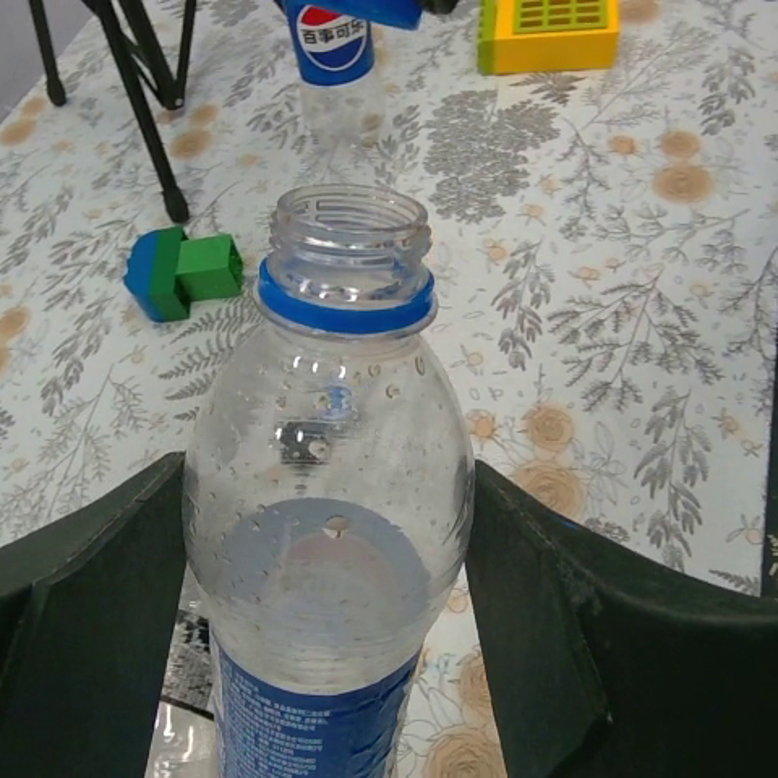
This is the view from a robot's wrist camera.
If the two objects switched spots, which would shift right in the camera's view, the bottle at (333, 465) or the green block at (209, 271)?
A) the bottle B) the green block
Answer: B
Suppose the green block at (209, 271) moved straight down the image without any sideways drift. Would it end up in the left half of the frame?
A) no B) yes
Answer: B
